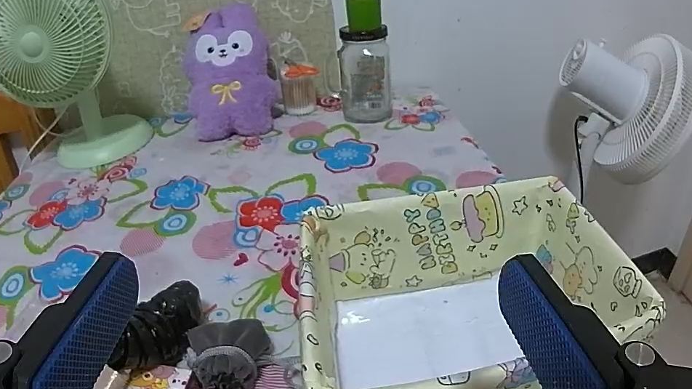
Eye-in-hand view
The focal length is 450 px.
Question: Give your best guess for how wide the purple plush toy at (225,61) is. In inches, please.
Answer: 4.9 inches.

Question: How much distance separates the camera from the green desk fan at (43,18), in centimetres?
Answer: 50.0 centimetres.

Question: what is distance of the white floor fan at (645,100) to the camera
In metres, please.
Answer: 0.626 metres.

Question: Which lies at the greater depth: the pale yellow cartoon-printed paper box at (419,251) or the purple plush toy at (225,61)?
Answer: The purple plush toy.

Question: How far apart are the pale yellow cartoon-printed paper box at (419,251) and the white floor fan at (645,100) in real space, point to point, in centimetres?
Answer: 60.2 centimetres.

